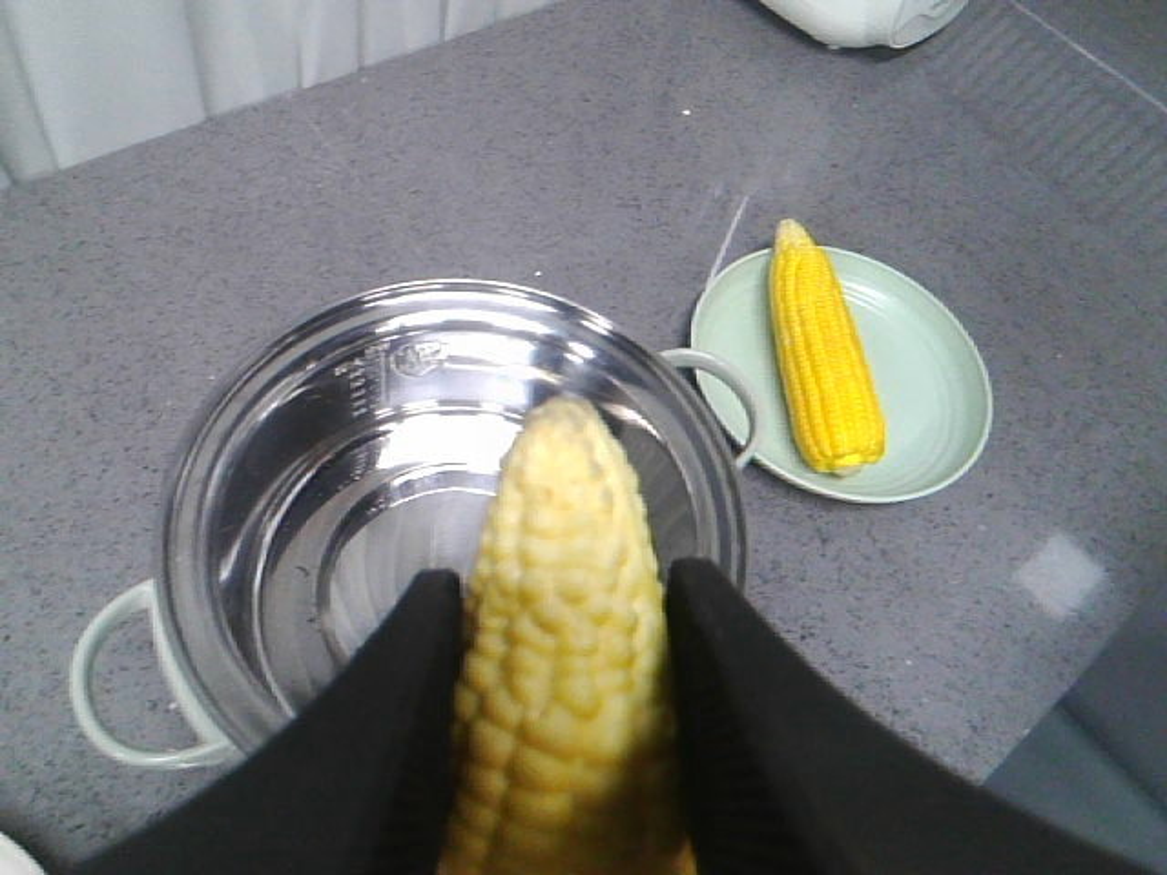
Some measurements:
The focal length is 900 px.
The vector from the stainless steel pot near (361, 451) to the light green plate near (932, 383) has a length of 0.383 m.
